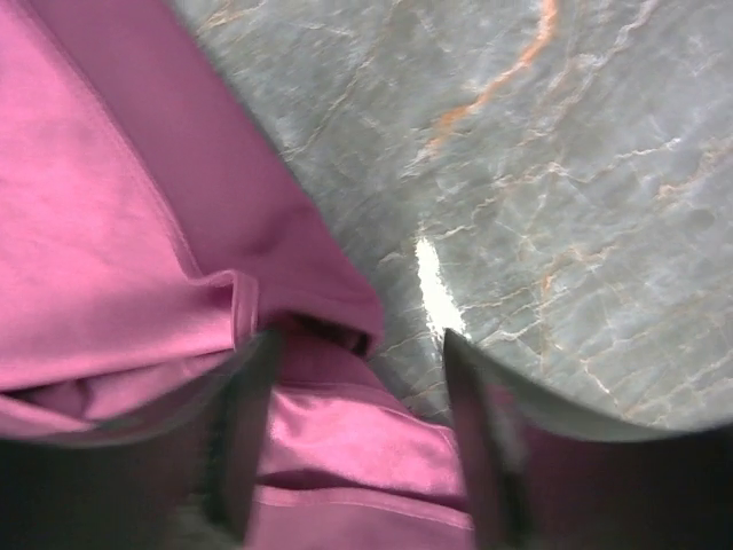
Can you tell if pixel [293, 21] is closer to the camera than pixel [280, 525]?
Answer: yes
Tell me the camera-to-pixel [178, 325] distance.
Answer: roughly 20.2 centimeters
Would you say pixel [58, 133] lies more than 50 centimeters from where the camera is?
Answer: no
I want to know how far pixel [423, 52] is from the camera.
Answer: roughly 19.7 centimeters
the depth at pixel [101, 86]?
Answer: roughly 19.4 centimeters
